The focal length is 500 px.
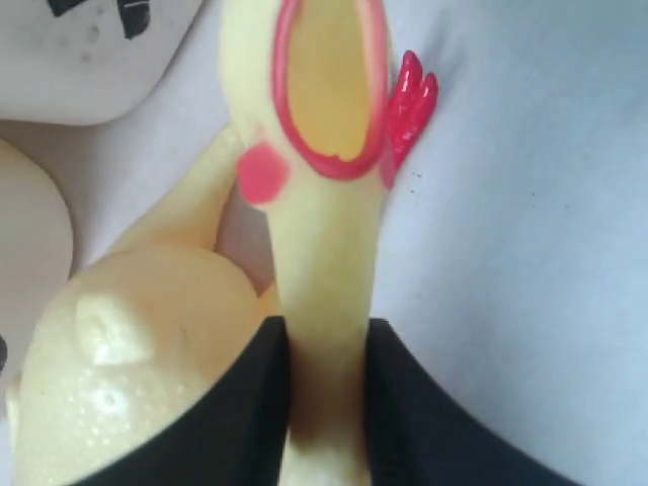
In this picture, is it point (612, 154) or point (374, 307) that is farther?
point (374, 307)

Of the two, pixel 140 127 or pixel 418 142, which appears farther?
pixel 140 127

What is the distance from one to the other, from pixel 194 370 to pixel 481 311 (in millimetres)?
104

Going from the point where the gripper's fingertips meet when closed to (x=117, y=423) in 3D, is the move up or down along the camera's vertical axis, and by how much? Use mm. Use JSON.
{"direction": "down", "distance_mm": 25}

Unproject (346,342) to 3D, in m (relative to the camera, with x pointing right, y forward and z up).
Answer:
(0.005, 0.099, -0.024)

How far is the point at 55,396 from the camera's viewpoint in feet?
0.482

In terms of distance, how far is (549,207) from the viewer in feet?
0.580

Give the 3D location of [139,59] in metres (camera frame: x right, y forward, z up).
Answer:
(-0.071, 0.194, 0.062)

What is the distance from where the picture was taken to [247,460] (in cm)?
6.4

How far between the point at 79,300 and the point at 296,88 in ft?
0.314

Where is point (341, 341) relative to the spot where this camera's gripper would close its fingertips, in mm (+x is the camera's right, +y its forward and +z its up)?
(2, -20, 8)

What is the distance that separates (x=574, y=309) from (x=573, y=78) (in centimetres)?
8.0

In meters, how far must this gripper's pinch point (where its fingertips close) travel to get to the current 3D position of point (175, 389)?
0.050

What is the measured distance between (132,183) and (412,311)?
0.136 metres

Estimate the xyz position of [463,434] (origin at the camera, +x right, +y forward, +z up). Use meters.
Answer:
(0.019, 0.068, -0.029)

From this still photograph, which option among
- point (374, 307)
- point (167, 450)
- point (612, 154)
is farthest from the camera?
point (374, 307)

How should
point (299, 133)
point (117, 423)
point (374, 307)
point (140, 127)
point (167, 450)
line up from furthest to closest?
point (140, 127) > point (374, 307) > point (117, 423) > point (299, 133) > point (167, 450)

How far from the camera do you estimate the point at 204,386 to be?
0.143 metres

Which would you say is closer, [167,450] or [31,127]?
[167,450]

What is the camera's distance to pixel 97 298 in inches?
5.52

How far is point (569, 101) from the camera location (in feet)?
0.568

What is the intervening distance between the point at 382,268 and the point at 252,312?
0.055 metres

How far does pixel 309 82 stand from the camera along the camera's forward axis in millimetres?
89

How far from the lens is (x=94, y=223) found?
0.767 ft

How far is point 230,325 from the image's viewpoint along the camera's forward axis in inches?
6.22

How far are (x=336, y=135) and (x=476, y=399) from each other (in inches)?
5.43

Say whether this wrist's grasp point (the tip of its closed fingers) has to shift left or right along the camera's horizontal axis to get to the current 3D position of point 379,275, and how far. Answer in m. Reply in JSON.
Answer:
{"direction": "right", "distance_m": 0.020}
